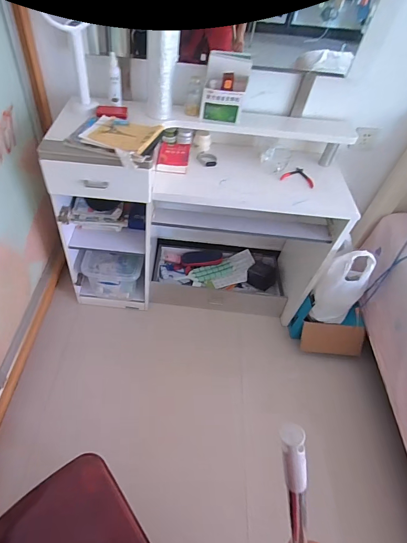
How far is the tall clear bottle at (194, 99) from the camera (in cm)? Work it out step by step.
Opposite edges: (196, 76), (191, 116)
Actual size ~ 14.3 cm
Size in pixels = sqrt((196 - 191)**2 + (116 - 76)**2) = 40 px
Focal length ~ 330 px
Depth = focal length * actual size / size in pixels = 330 * 14.3 / 40 = 118.0 cm
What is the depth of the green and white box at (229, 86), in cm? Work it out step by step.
Opposite edges: (232, 52), (220, 122)
Actual size ~ 24.6 cm
Size in pixels = sqrt((232 - 220)**2 + (122 - 52)**2) = 71 px
Depth = focal length * actual size / size in pixels = 330 * 24.6 / 71 = 114.3 cm
